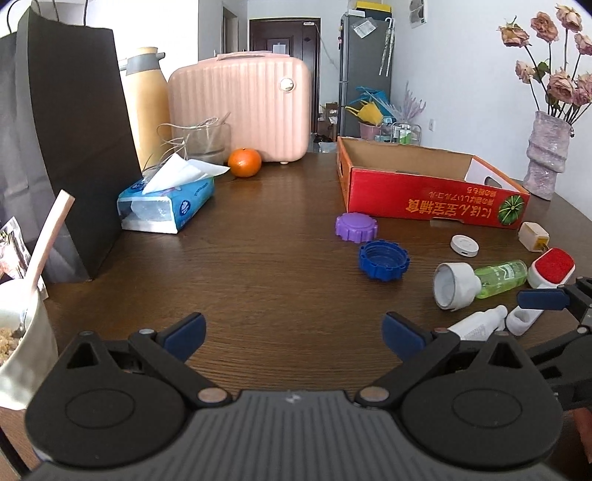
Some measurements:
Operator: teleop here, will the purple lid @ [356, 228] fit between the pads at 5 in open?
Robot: Yes.
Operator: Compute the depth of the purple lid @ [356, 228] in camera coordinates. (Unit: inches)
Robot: About 13.0 in.
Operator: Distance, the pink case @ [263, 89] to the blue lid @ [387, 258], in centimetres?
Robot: About 41.1 cm.
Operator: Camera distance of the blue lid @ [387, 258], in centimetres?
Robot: About 29.2 cm.
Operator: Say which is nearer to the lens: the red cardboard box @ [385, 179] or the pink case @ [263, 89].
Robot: The red cardboard box.
